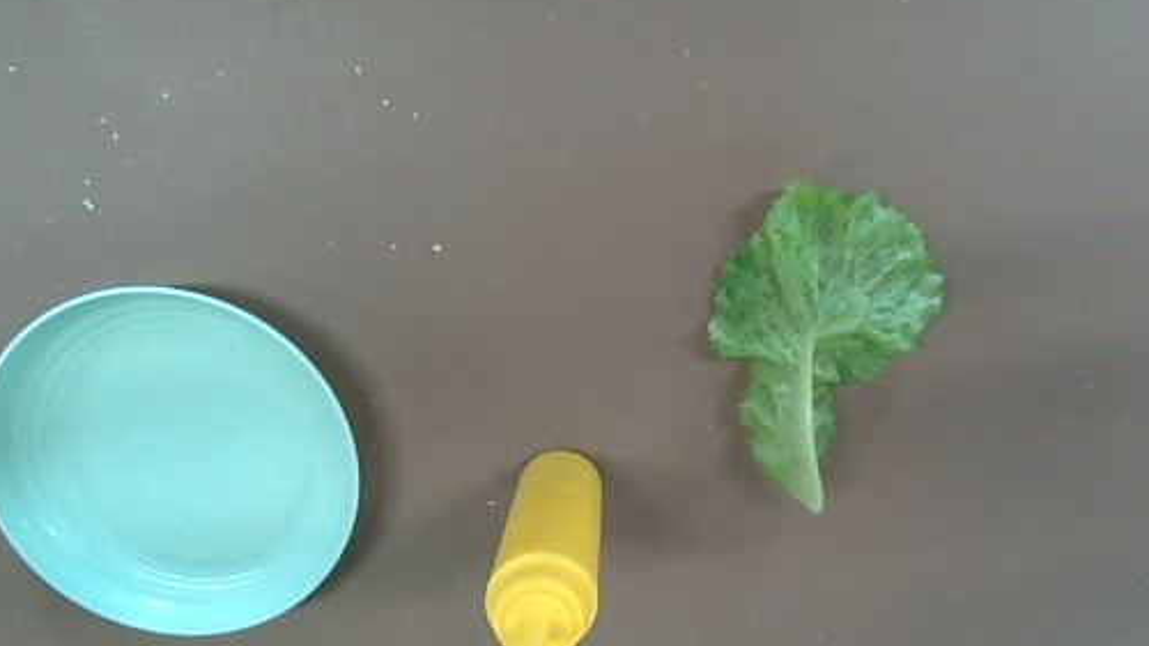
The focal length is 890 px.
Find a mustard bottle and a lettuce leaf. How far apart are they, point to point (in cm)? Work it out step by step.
Mustard bottle: pixel (543, 582), depth ≈ 36.0 cm
Lettuce leaf: pixel (833, 288), depth ≈ 46.7 cm
Difference across the image ≈ 18.9 cm
Depth difference = 46.7 - 36.0 = 10.7 cm
Straight-line distance = √(difference across the image² + depth difference²) = √(18.9² + 10.7²) = 21.7 cm
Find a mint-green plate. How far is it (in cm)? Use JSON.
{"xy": [164, 449], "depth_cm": 48.7}
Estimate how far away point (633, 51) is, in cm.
44.7
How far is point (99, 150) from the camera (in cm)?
44.8
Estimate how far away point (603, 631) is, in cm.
53.5
